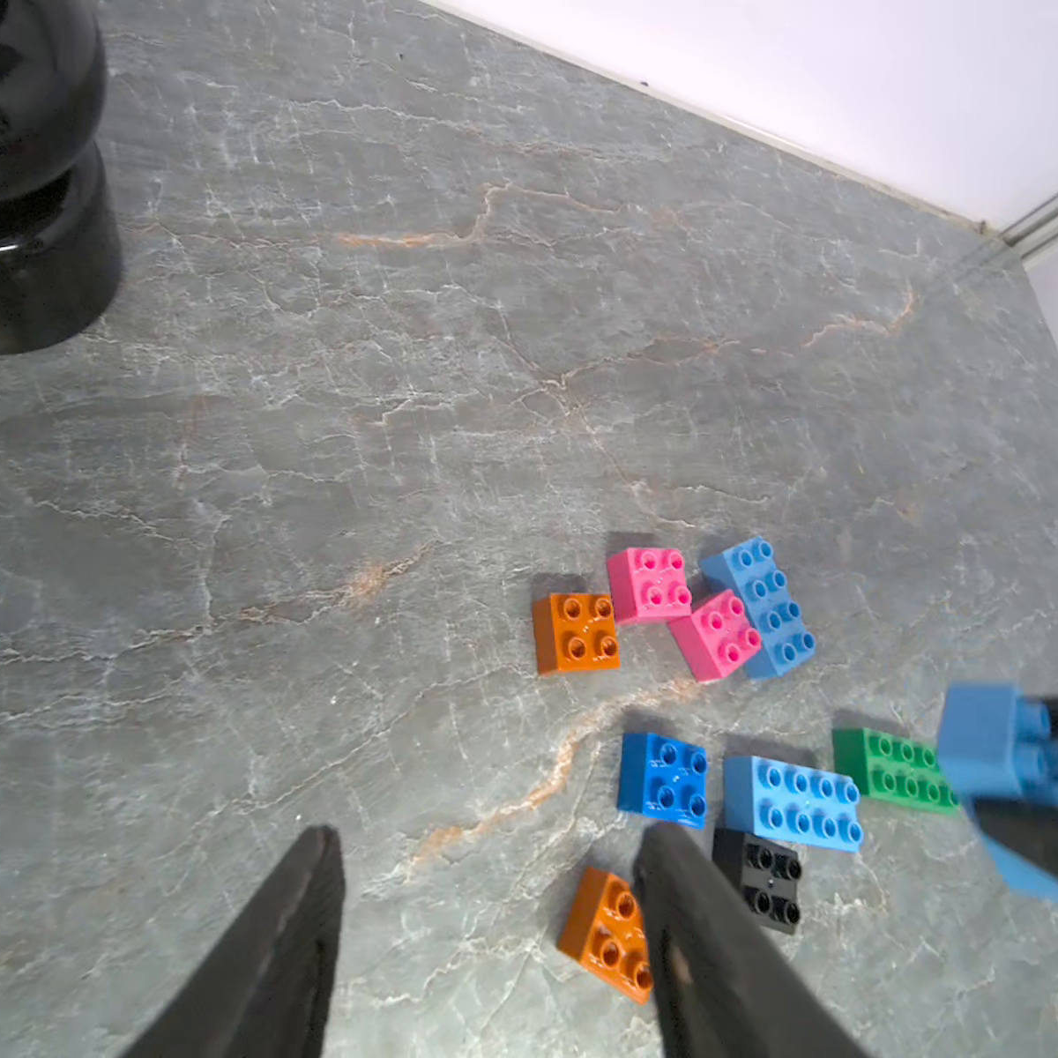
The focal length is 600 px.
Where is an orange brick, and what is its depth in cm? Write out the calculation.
Pixel: (570, 619)
Endpoints: (535, 635), (615, 629)
Size in the image = sqrt((615 - 535)^2 + (635 - 629)^2) = 80 px
True size: about 3.7 cm
Distance = focal length * true size / size in the image = 600 * 3.7 / 80 = 27.8 cm
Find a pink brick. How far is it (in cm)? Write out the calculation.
Pixel: (717, 641)
Endpoints: (684, 654), (747, 621)
Size in the image = sqrt((747 - 684)^2 + (654 - 621)^2) = 71 px
True size: about 3.6 cm
Distance = focal length * true size / size in the image = 600 * 3.6 / 71 = 30.4 cm
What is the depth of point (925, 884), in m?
0.32
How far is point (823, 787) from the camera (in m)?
0.29
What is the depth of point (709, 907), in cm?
7.3
